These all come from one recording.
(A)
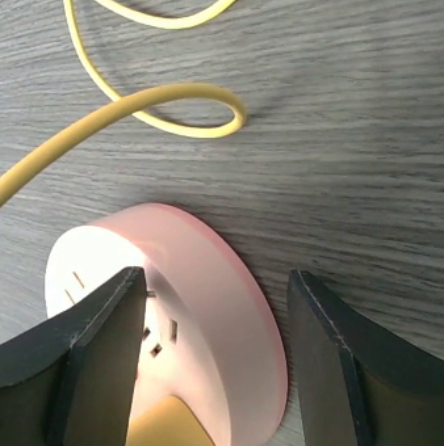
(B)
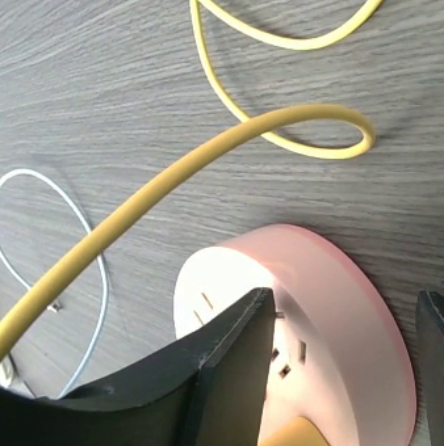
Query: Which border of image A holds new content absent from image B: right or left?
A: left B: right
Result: B
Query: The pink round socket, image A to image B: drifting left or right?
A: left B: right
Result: B
